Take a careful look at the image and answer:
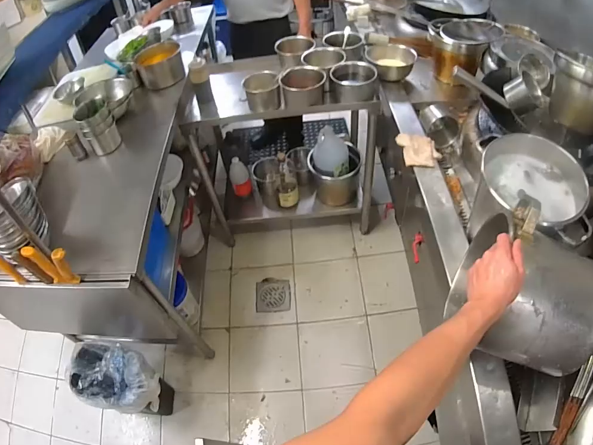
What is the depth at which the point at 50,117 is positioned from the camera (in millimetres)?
1221

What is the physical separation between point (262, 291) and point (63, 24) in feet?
4.53

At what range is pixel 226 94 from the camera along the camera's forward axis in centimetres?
316.7

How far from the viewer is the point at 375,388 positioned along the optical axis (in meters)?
0.32

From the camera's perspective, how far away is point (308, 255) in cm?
178.6

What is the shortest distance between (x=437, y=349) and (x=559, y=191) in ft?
1.96

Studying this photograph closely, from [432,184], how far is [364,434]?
0.78 m

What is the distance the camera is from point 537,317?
482 millimetres

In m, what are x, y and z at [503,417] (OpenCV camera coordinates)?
(0.403, 0.396, 0.575)

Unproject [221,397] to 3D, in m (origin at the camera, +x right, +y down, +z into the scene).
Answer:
(-0.318, 0.741, 1.420)

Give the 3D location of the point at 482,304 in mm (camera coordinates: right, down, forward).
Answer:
(246, 112, 441)

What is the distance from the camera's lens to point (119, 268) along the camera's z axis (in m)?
0.82

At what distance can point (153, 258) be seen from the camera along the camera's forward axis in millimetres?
1138

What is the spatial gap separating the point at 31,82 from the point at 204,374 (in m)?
1.28

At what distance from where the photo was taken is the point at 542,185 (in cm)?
70.8

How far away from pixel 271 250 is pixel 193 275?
40.9 cm

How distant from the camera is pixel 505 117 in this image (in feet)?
2.94
